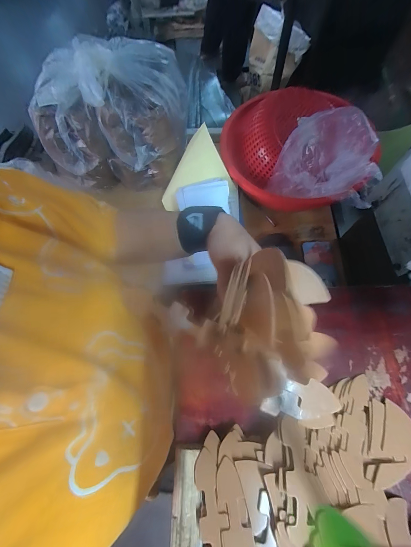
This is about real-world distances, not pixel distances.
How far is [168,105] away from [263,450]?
734mm

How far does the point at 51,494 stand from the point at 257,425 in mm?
234

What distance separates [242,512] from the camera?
25.6cm

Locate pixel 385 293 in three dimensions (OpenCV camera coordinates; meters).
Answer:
(0.292, 0.033, 0.374)

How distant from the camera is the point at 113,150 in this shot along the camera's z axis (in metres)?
0.62

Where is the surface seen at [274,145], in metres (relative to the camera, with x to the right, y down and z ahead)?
(0.167, -0.311, 0.559)

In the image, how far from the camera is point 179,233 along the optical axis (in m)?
0.31

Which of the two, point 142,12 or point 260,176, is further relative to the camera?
point 142,12

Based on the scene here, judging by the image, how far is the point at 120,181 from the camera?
2.359ft

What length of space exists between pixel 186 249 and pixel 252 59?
2.05 meters

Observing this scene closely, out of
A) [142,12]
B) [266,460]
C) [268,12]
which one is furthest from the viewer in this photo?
[142,12]

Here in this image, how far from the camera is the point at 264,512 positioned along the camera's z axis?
9.91 inches

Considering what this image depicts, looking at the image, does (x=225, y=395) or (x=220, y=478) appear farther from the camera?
(x=225, y=395)

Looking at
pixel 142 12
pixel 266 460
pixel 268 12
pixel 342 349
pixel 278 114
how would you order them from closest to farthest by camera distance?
pixel 266 460 < pixel 342 349 < pixel 278 114 < pixel 268 12 < pixel 142 12

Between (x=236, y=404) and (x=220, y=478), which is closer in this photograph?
(x=220, y=478)

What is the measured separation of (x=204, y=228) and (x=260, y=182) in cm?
40.6

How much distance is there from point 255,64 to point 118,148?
5.334 ft

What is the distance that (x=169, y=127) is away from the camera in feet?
1.98

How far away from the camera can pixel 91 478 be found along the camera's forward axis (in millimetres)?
164

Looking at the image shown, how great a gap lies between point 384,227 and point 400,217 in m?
0.04

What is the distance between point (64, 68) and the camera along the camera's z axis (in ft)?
1.86

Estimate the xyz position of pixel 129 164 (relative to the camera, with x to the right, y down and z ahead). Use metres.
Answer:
(-0.212, -0.306, 0.647)

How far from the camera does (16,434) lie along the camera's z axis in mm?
148
